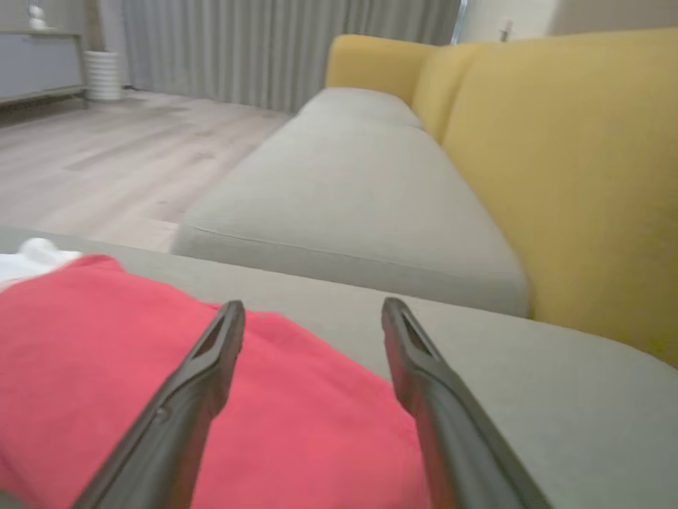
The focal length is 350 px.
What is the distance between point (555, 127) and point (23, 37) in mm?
2641

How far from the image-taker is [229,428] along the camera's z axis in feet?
0.607

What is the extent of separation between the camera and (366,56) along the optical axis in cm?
242.7

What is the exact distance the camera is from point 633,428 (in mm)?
262

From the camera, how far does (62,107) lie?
2.370 meters

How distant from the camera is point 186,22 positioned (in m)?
3.103

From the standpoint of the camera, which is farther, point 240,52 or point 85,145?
point 240,52

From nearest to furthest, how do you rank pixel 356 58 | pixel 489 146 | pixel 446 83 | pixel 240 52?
pixel 489 146
pixel 446 83
pixel 356 58
pixel 240 52

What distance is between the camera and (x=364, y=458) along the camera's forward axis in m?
0.182

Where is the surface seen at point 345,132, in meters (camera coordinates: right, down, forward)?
(0.016, -0.362, 1.078)

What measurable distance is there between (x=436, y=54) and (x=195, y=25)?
2299 mm

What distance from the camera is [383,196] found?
65.6 centimetres

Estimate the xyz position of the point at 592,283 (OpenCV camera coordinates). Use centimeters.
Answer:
(33.7, 3.9, 48.6)

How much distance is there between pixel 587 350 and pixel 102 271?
0.447 meters

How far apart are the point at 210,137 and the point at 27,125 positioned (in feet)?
3.483

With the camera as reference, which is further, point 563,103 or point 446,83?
point 446,83

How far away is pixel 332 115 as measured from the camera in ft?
4.373

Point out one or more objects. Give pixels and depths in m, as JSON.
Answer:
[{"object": "yellow backrest", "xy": [597, 176], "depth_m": 0.509}]
